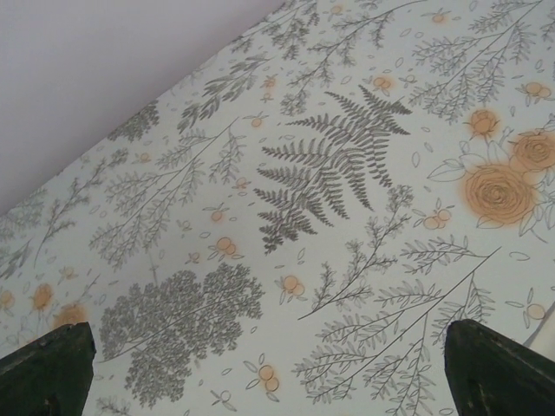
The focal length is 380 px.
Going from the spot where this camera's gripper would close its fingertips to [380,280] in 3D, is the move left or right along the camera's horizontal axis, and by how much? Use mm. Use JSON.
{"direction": "right", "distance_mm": 71}

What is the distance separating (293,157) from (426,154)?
0.324 feet

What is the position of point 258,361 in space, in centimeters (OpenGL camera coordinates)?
(-1.3, -10.3, -25.0)

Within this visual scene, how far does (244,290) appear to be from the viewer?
0.887 ft

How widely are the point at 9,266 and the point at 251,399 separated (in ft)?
0.813

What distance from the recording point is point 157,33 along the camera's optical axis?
0.317 meters

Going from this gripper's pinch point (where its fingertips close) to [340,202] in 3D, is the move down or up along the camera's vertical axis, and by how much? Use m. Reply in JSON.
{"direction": "up", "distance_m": 0.038}

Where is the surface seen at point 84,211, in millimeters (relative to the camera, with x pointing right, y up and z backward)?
(-172, -3, -326)

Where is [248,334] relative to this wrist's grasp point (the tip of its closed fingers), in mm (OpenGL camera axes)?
(-18, -53, -163)

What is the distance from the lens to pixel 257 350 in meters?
0.253

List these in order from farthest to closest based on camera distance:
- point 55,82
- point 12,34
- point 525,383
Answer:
point 55,82 → point 12,34 → point 525,383

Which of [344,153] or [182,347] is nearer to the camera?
[182,347]

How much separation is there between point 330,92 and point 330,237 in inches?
4.97

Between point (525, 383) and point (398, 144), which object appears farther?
point (398, 144)

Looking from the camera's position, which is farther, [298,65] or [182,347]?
[298,65]

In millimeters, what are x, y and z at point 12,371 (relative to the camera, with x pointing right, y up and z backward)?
(-48, -30, -66)

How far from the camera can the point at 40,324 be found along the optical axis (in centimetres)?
29.4

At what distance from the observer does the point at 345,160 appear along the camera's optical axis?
0.954 ft

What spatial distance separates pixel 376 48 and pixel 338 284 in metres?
0.204

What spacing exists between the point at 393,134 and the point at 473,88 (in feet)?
0.228

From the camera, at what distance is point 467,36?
30.8 centimetres

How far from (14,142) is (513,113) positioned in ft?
1.307

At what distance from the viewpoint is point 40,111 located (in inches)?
11.96

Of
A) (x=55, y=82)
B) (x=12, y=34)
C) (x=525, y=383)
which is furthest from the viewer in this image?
(x=55, y=82)

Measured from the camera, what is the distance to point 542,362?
6.9 centimetres

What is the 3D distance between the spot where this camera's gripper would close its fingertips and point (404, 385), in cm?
17.1

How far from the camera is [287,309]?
25.9cm
